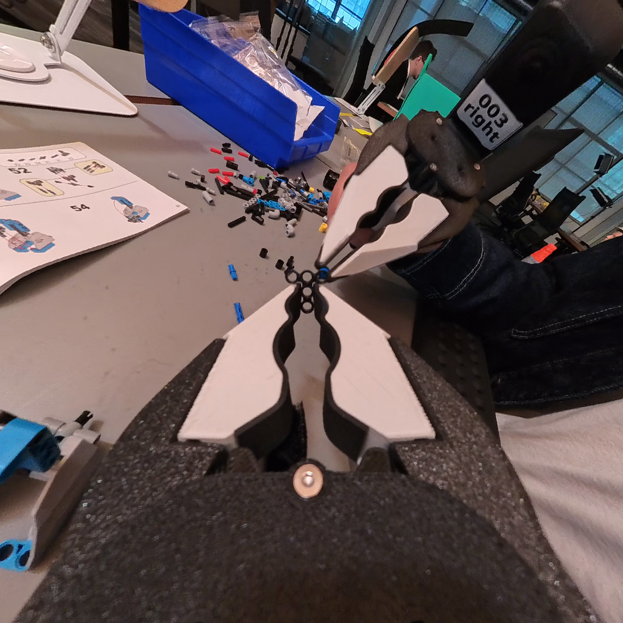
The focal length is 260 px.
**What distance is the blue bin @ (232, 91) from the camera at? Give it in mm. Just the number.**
392

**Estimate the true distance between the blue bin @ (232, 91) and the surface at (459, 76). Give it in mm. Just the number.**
6828

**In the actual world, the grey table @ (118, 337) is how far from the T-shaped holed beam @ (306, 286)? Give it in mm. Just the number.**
130

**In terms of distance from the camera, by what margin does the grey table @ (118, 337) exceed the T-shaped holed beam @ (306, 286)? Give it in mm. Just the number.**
29

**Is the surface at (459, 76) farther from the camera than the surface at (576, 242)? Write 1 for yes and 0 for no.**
1

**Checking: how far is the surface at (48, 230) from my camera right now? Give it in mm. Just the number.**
185

